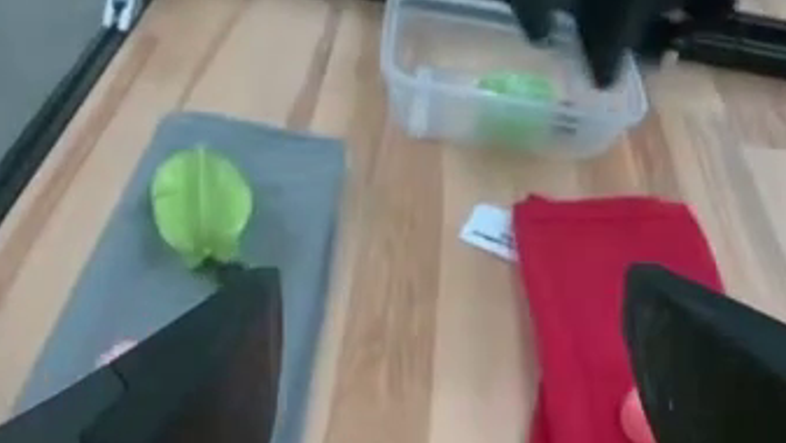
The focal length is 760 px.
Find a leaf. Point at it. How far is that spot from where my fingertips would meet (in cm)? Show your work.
Where the fingertips would meet: pixel (455, 291), depth ~ 10.9 cm
Leaf: pixel (201, 190), depth ~ 37.4 cm
Forward = object depth - fingertip depth = 37.4 - 10.9 = 26.5 cm
Right of the fingertips ~ -10.0 cm
Down from the fingertips ~ -0.5 cm
Distance = sqrt(forward**2 + right**2 + down**2) = sqrt(26.5**2 + (-10.0)**2 + (-0.5)**2) = 28.3 cm
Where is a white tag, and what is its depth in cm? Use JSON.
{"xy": [486, 231], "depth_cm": 44.6}
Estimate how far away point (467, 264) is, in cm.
42.5
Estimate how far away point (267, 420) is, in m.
0.097
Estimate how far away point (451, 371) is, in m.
0.370
